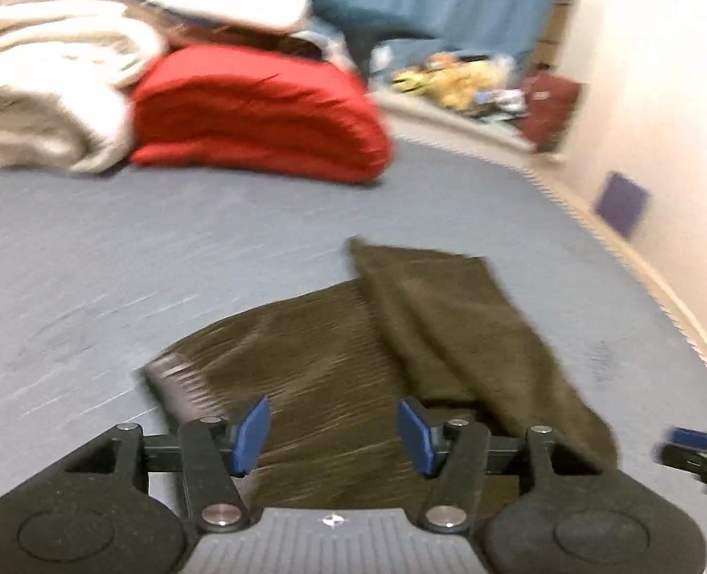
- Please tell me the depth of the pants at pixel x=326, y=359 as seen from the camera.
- 15.2 inches
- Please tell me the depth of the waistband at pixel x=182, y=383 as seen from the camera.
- 12.3 inches
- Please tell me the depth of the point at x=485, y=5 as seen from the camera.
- 61.6 inches
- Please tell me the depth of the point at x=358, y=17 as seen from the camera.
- 30.5 inches
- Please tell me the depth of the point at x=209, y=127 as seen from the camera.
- 27.9 inches
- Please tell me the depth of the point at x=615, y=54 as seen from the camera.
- 46.9 inches
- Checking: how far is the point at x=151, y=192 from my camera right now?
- 24.6 inches
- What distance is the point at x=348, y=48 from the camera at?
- 32.8 inches
